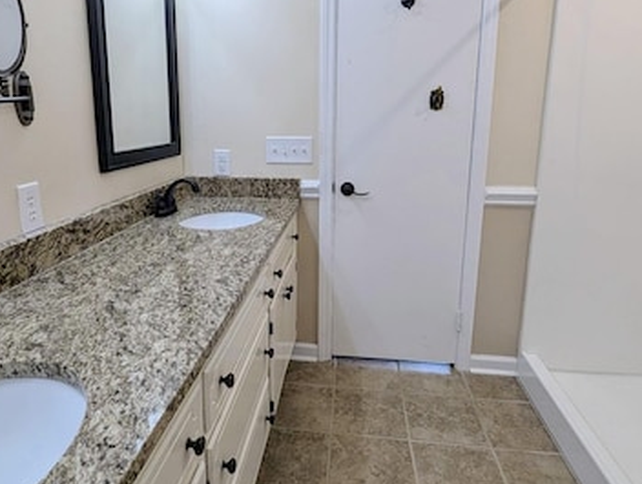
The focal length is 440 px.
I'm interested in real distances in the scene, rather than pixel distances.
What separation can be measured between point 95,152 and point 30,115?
0.32 metres

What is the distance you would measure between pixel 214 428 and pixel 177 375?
11.9 inches

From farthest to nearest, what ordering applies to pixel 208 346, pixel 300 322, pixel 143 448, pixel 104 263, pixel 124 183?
pixel 300 322 → pixel 124 183 → pixel 104 263 → pixel 208 346 → pixel 143 448

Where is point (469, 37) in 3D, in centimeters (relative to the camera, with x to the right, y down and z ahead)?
(65, -92, 191)

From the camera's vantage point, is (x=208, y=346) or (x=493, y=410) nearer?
(x=208, y=346)

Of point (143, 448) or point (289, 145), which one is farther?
point (289, 145)

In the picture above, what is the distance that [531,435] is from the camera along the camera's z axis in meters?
1.98

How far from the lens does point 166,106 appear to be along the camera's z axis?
1910mm

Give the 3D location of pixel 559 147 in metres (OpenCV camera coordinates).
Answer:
(1.05, -0.44, 1.99)

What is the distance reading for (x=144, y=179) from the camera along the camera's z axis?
179 centimetres

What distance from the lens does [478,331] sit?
2340 mm

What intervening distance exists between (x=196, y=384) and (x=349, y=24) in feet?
5.60

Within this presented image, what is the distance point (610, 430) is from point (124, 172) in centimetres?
216

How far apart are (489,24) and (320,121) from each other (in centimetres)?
85

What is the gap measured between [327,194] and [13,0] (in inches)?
57.0

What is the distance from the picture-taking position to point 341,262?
227 cm

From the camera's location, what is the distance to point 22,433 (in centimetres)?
73

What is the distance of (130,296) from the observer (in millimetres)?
1033

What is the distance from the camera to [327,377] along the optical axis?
2299 millimetres

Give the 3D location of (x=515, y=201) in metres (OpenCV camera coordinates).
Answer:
(0.90, -0.21, 2.11)

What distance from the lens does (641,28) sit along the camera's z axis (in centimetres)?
182

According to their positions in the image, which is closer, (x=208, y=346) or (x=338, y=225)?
(x=208, y=346)

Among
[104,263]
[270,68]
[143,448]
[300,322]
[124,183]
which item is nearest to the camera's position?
[143,448]
